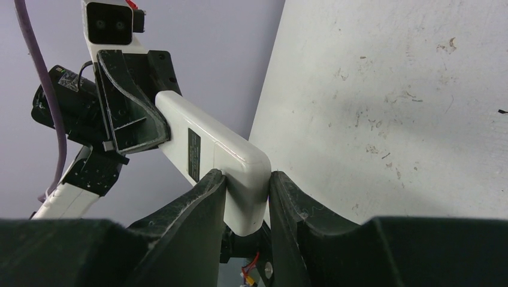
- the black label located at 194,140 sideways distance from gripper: 34 millimeters to the left
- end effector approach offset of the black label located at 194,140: 29 millimeters
